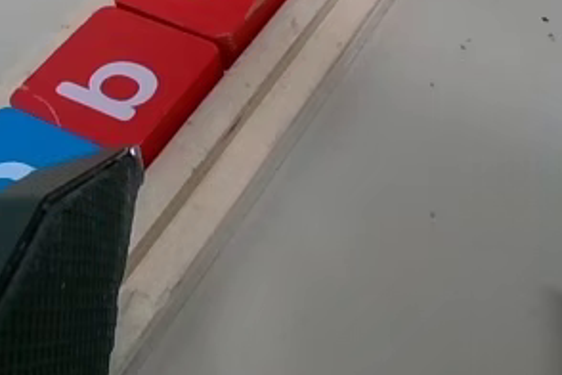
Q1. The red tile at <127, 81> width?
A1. About 1.2 inches.

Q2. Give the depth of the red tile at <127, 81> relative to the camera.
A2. I'd estimate 5.6 inches.

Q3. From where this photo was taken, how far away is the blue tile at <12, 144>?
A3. 5.2 inches, roughly.

